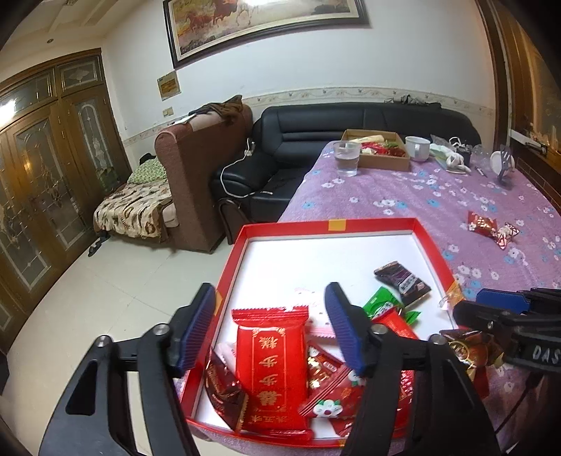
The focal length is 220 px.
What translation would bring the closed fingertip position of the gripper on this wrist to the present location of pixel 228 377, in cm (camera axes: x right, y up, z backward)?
(-3.0, -7.7, -0.4)

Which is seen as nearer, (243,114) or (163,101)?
(243,114)

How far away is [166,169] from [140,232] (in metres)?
0.731

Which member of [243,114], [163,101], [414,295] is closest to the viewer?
[414,295]

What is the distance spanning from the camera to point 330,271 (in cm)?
25.4

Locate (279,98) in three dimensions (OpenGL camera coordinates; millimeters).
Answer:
(93, 1162, -1659)

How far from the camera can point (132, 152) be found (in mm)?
2580

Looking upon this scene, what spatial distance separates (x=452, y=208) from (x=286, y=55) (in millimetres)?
1802

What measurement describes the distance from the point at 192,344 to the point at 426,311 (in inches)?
9.02

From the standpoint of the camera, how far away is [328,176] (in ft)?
1.588

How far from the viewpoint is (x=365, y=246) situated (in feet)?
0.916

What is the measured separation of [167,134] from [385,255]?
1219mm

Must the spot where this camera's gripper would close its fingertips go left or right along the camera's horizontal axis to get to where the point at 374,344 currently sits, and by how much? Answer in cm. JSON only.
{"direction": "right", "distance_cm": 4.0}

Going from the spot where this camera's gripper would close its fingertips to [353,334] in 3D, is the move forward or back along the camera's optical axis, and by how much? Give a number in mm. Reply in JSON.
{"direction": "back", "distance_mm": 58}

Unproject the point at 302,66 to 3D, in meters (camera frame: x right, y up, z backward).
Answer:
(0.276, 1.365, -1.419)

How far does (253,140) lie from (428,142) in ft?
4.572

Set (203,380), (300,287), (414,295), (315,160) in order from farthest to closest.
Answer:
(315,160), (300,287), (414,295), (203,380)

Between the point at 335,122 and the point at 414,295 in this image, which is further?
the point at 335,122

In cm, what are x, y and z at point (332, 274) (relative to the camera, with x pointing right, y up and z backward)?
(7.6, -5.4, -25.0)

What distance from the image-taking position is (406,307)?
0.585 feet

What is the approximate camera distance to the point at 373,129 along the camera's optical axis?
1.309 metres

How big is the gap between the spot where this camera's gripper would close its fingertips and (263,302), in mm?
113

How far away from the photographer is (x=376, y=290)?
0.712 feet

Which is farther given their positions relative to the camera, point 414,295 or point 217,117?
point 217,117

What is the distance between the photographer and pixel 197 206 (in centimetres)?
134.0

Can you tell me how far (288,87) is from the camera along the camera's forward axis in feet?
5.176

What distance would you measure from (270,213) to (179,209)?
2.007 ft
